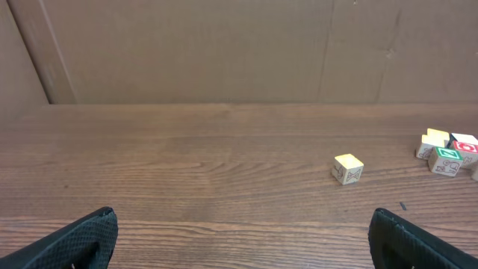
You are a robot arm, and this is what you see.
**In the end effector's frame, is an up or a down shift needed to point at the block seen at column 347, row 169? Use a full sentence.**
For pointing at the block seen at column 347, row 169, the required vertical shift in the end effector's frame is down.

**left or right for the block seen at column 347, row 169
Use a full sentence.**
With respect to the fingers, the block seen at column 347, row 169 is located on the right.

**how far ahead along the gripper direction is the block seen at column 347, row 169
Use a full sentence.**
Ignoring sideways offset, the block seen at column 347, row 169 is ahead of the fingertips along the approach axis by 214 mm.

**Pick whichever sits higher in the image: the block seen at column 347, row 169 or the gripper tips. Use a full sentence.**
The block seen at column 347, row 169 is higher in the image.

